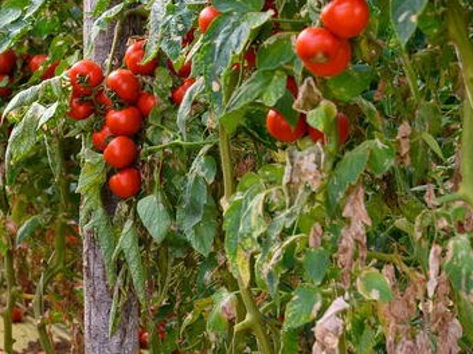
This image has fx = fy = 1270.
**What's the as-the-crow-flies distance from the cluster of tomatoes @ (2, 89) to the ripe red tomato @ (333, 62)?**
1.23 m

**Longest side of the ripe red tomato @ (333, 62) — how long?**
0.06 m

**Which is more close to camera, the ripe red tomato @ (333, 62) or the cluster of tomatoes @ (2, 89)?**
the ripe red tomato

